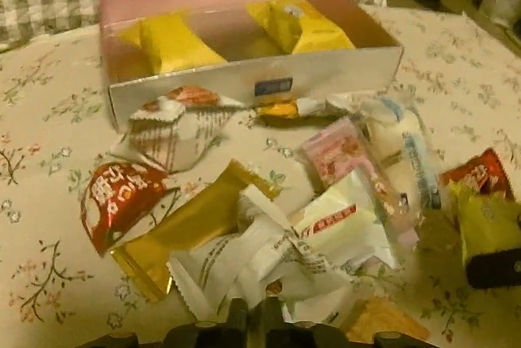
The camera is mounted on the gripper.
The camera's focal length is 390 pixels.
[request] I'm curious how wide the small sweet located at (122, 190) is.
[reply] 39 mm.
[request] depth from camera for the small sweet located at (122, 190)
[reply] 216 mm.
